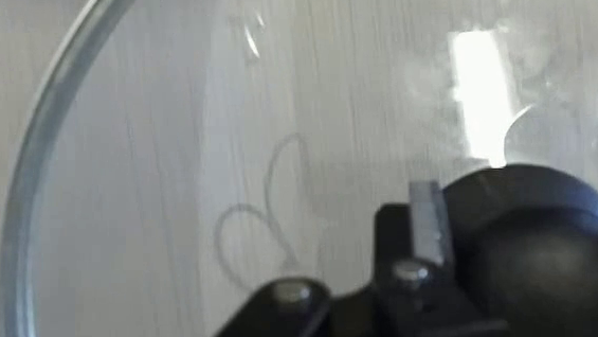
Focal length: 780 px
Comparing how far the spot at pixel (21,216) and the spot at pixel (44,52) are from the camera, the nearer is the spot at pixel (21,216).
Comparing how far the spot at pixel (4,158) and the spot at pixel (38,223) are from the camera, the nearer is the spot at pixel (38,223).
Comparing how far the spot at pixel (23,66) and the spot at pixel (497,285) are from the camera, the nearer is the spot at pixel (497,285).
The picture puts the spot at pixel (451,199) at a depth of 0.18 m.
